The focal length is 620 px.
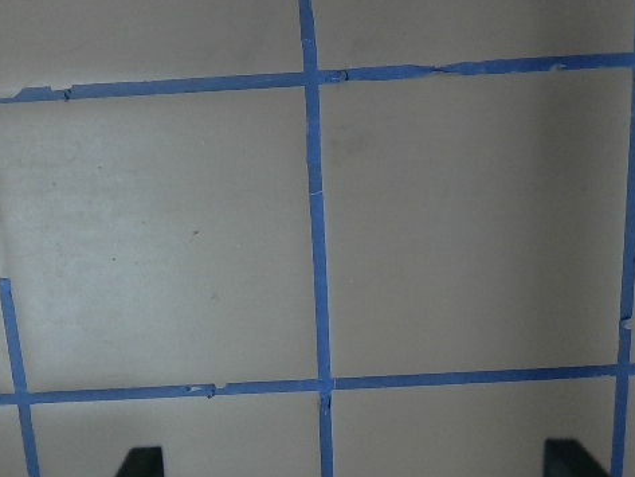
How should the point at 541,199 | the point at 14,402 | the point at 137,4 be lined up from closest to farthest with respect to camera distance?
the point at 137,4 → the point at 541,199 → the point at 14,402

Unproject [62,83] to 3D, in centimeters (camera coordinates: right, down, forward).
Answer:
(-18.7, -11.3, 45.3)

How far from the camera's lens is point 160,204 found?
18.63 inches

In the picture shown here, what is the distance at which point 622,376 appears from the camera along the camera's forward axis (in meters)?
0.508

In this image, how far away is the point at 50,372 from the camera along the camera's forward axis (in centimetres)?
50.1

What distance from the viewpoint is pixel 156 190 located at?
0.471m

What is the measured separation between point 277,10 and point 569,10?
208mm

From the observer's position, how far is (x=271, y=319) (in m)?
0.494

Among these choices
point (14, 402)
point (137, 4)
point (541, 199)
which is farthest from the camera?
point (14, 402)

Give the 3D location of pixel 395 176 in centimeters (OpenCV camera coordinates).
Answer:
(5.8, -4.6, 47.1)

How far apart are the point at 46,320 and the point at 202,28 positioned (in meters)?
0.257

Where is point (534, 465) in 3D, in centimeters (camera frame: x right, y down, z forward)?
(18.1, 18.9, 52.4)

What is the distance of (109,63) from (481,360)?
0.365 m

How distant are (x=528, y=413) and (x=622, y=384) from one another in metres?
0.078

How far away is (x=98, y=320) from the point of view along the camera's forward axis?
1.615 ft

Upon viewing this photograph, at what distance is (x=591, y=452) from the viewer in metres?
0.522

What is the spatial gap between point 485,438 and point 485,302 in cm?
11.7

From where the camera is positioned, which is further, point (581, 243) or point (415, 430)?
point (415, 430)

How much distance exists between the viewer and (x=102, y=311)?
1.610ft

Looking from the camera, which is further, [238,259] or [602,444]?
[602,444]

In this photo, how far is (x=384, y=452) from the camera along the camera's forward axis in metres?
0.521

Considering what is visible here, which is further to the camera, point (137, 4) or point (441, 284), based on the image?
point (441, 284)

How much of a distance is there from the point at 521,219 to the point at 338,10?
0.679ft
